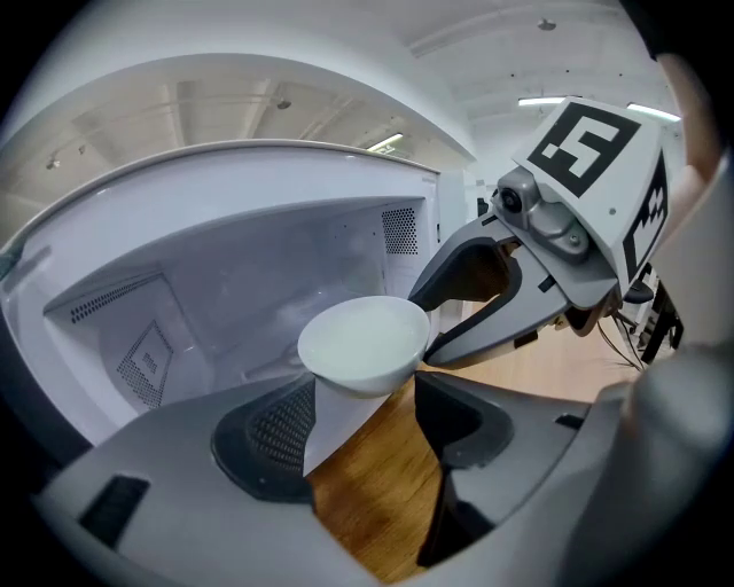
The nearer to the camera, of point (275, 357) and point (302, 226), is point (275, 357).
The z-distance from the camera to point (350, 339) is 11 cm.
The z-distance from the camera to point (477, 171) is 329 cm.
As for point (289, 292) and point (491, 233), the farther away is point (289, 292).
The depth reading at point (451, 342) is 10 cm.
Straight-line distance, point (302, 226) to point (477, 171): 498 cm.
